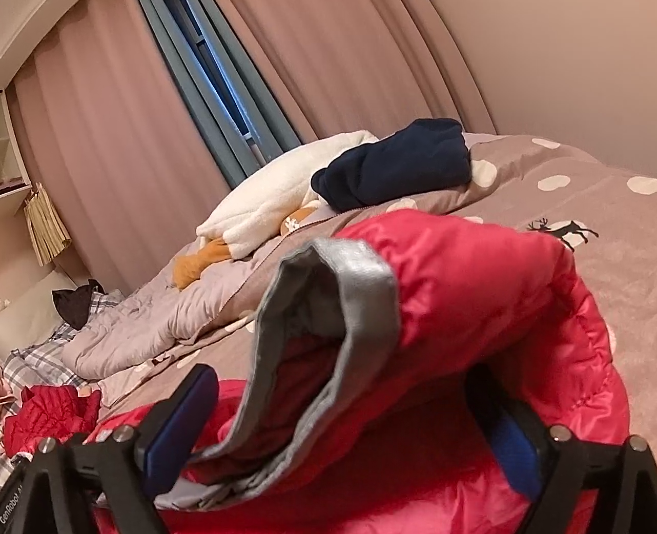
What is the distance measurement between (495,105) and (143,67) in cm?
166.8

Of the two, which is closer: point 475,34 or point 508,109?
point 475,34

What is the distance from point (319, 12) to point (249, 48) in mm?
344

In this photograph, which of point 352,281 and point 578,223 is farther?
point 578,223

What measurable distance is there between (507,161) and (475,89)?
950 millimetres

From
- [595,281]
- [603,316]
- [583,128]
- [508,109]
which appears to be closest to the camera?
[603,316]

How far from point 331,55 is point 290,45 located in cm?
18.2

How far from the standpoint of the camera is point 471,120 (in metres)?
1.24

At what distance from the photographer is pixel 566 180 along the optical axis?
41.2 cm

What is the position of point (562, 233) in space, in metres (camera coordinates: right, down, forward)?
(0.298, -0.046, 0.319)

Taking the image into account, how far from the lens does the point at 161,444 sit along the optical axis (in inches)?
2.60

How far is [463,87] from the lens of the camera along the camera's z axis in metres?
1.18

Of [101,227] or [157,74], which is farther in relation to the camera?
[101,227]

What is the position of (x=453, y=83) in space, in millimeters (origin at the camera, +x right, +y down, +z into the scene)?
(555, -845, 1171)

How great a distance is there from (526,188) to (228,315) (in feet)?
2.01

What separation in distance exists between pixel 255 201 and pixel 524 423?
0.76 metres

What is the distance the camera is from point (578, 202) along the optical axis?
1.141ft

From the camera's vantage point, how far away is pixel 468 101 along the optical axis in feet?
3.94

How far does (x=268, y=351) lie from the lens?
0.07 meters

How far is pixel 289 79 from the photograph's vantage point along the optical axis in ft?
3.81

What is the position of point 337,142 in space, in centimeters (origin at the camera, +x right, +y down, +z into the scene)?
(2.4, -35.0, 83.7)

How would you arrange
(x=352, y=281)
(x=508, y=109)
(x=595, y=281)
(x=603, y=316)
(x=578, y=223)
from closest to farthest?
(x=352, y=281)
(x=603, y=316)
(x=595, y=281)
(x=578, y=223)
(x=508, y=109)

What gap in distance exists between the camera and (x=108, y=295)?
128.4 centimetres
